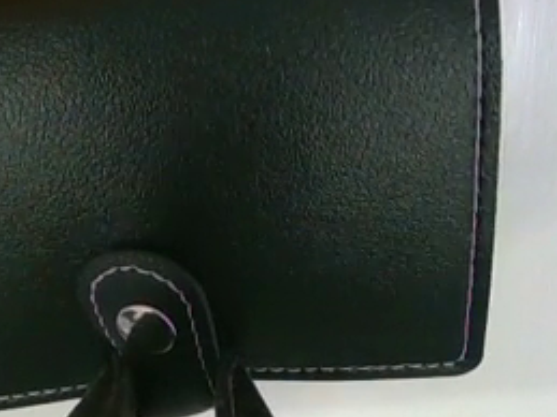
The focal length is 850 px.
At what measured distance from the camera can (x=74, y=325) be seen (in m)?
0.136

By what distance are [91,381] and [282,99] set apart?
0.062 meters

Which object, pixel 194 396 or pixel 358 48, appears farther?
pixel 194 396

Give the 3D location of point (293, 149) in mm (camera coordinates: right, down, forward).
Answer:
(2, -8, 122)

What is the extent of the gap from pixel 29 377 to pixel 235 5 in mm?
74

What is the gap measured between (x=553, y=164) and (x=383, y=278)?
4.1cm

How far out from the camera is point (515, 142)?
0.493ft

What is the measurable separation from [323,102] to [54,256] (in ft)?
0.154

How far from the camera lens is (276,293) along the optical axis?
0.136 metres

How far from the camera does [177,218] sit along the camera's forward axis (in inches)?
4.94

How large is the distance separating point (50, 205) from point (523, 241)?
8.9cm

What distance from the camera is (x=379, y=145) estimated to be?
0.124 metres

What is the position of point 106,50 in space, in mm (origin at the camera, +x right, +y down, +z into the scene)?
(-23, -21, 112)

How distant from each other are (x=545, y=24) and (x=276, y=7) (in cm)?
5.1

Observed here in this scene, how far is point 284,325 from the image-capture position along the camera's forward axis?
5.51 inches

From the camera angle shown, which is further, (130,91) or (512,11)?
(512,11)

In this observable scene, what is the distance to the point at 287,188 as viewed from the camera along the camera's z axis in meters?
0.125

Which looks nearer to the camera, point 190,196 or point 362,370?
point 190,196

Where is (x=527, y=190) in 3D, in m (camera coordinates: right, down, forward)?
(0.045, -0.003, 0.156)

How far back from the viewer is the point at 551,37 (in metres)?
0.141

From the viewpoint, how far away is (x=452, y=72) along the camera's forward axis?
11.9 centimetres
